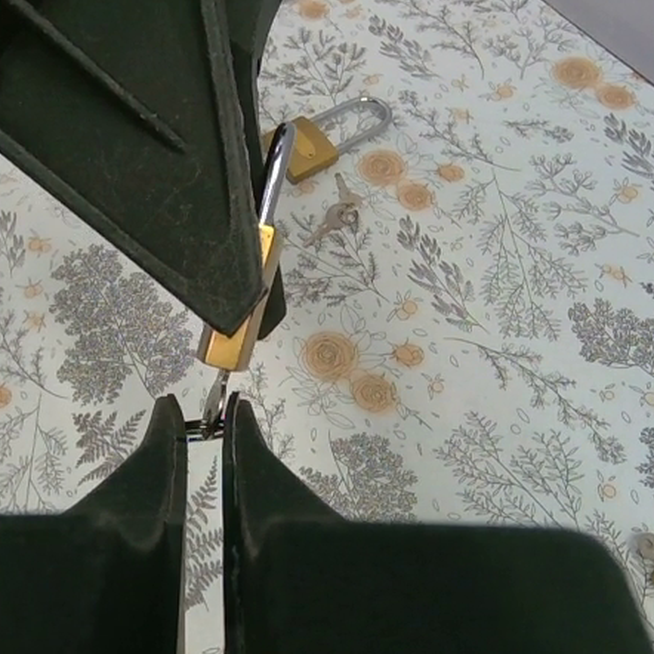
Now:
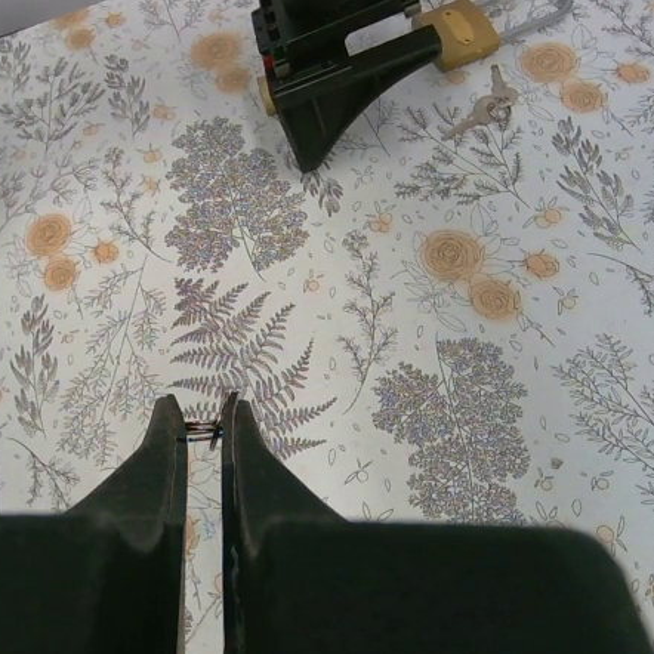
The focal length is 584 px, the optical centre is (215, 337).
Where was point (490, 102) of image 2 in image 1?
[339, 209]
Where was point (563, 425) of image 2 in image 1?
[452, 504]
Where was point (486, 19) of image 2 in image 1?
[322, 134]
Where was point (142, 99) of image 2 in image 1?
[16, 233]
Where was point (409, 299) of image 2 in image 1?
[299, 404]
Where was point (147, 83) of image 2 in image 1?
[18, 216]
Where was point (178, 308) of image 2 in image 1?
[80, 445]
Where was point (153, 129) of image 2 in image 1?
[30, 263]
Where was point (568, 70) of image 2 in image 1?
[399, 173]
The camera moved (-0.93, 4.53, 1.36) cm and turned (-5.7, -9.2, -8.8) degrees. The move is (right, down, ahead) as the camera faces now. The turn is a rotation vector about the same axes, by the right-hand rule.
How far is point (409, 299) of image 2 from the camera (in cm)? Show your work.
Match in image 1: (299, 404)
Lens distortion: small
Corrected for the turn = (299, 404) rotated by (5.7, 9.2, 8.8) degrees = (389, 367)
Shift in y = 367 - 299 = 68 px
Pixels from centre = 367 - 337 = 30 px
Depth = (focal length * move down - pixels from centre * move ahead) / shift = (584 * 4.53 - 30 * 1.36) / 68 = (2645.52 - 40.8) / 68 = 2604.72 / 68 = 38.3 cm
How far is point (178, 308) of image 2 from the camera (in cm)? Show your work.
Match in image 1: (80, 445)
Lens distortion: small
Corrected for the turn = (80, 445) rotated by (5.7, 9.2, 8.8) degrees = (167, 370)
Shift in y = 370 - 308 = 62 px
Pixels from centre = 370 - 337 = 33 px
Depth = (focal length * move down - pixels from centre * move ahead) / shift = (584 * 4.53 - 33 * 1.36) / 62 = (2645.52 - 44.88) / 62 = 2600.64 / 62 = 41.9 cm
